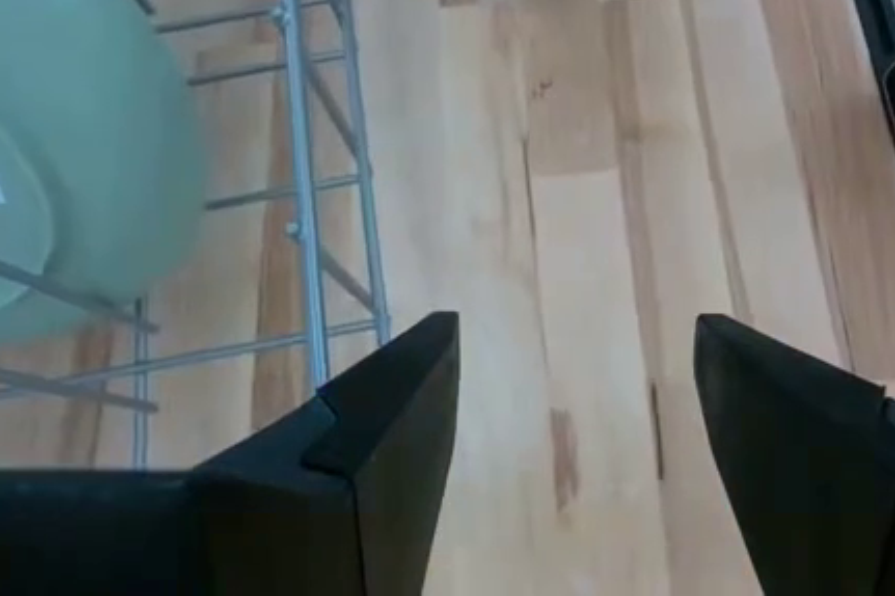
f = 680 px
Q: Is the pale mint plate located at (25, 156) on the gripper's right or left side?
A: left
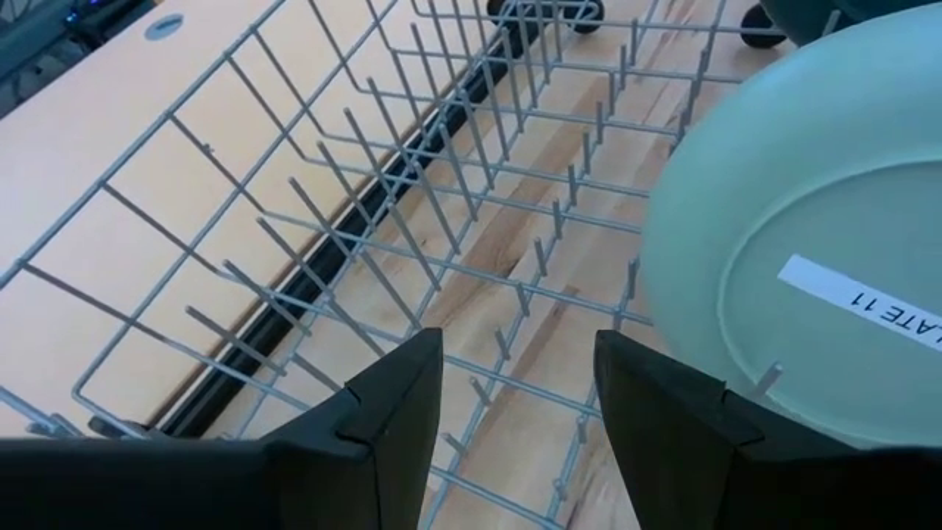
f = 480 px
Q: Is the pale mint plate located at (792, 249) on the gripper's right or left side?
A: right
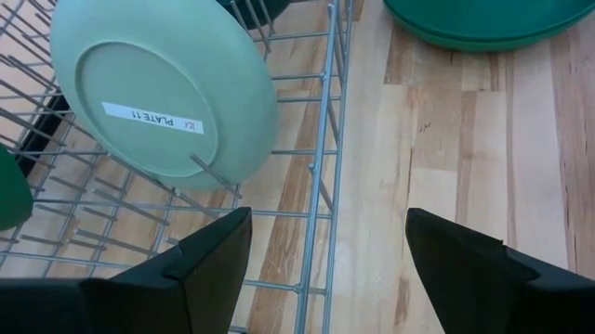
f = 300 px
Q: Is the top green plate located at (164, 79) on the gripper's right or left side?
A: left
